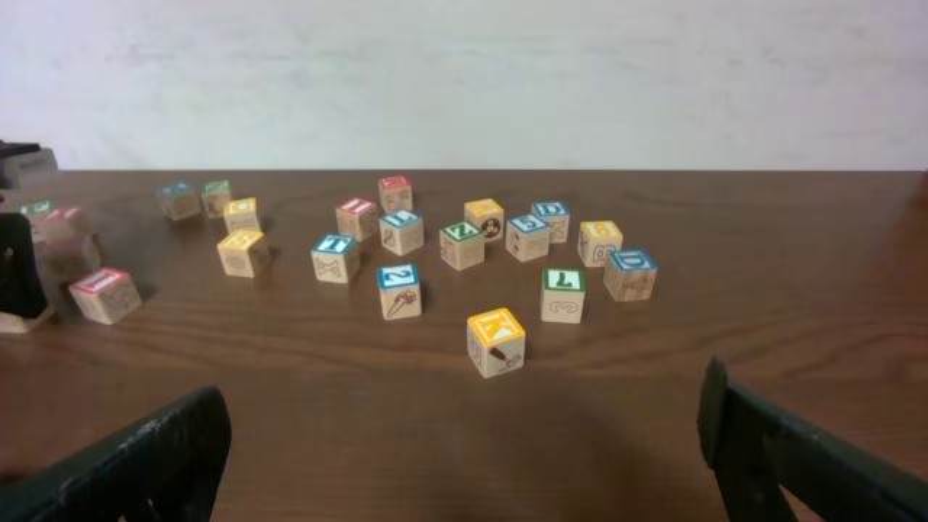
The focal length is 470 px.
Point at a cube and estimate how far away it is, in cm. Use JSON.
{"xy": [495, 328], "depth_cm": 31.1}
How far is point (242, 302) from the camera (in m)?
0.388
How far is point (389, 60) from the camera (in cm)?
54.6
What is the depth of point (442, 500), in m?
0.245
